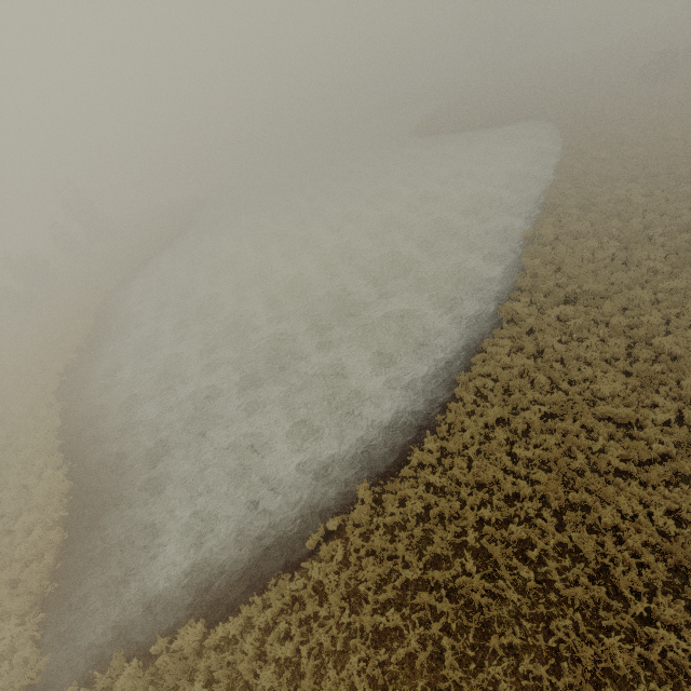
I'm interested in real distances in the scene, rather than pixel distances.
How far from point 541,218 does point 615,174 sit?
7.07 m

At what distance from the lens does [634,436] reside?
35.6 ft

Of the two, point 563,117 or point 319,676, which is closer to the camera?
point 319,676

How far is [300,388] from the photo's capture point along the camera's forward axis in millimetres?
16891

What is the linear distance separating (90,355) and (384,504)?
80.0ft

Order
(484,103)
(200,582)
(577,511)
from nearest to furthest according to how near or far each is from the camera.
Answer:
1. (577,511)
2. (200,582)
3. (484,103)

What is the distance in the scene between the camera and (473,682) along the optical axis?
775cm

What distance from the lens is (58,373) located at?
24.1 metres

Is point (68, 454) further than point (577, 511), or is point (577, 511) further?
point (68, 454)

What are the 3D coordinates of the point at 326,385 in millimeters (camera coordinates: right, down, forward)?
(-906, 1941, 16562)

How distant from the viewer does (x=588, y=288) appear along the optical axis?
15.9 metres

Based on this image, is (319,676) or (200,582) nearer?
(319,676)

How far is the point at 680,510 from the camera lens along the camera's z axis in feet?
29.7

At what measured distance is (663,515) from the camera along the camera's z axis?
30.0 feet

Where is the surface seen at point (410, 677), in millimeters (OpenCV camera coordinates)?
(1545, 7853, 8172)

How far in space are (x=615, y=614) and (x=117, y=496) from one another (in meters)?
17.3

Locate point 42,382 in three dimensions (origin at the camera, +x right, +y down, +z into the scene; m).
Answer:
(-20.20, 2.48, 23.05)

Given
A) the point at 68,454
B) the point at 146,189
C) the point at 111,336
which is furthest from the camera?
the point at 146,189

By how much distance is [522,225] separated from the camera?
73.9 feet

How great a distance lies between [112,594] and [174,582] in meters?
2.28

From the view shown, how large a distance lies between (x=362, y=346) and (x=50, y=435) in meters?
17.6
